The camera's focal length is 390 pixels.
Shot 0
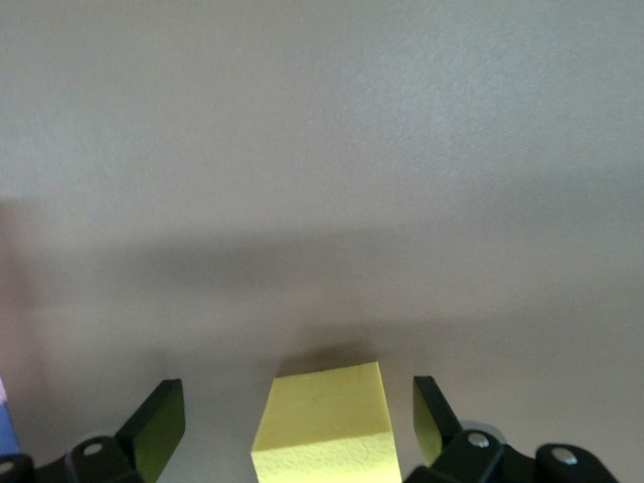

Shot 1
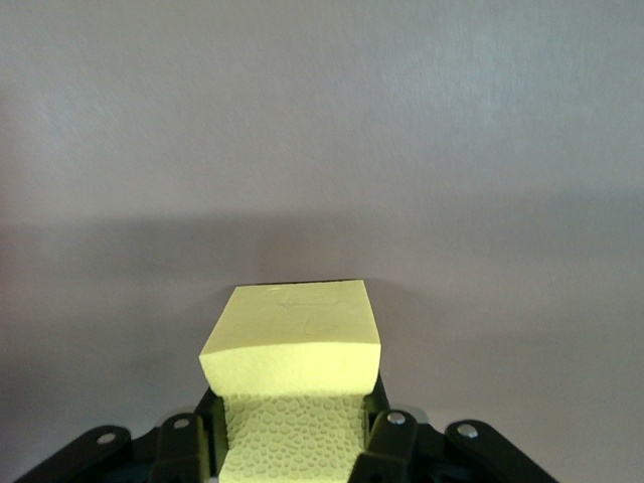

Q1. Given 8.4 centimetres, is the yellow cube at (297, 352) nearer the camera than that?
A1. no

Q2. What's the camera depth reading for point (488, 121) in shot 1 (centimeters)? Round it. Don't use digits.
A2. eighteen centimetres

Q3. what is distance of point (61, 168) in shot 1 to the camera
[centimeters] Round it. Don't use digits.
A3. eighteen centimetres

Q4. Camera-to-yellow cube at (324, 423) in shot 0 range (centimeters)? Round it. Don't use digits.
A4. eighteen centimetres

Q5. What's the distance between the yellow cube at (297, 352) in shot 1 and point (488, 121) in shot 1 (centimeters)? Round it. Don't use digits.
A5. thirteen centimetres

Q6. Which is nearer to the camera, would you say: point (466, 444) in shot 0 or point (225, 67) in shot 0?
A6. point (466, 444) in shot 0

